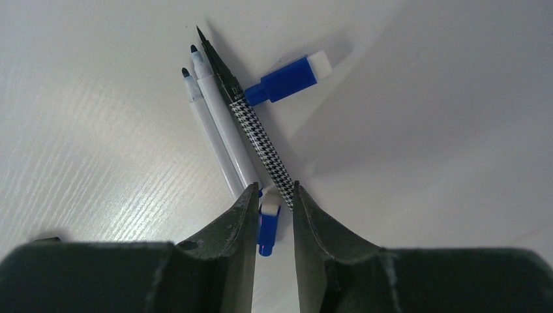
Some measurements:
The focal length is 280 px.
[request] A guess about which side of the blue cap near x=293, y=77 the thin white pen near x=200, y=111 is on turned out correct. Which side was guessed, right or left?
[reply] left
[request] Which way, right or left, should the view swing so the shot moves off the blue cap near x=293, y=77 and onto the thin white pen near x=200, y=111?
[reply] left
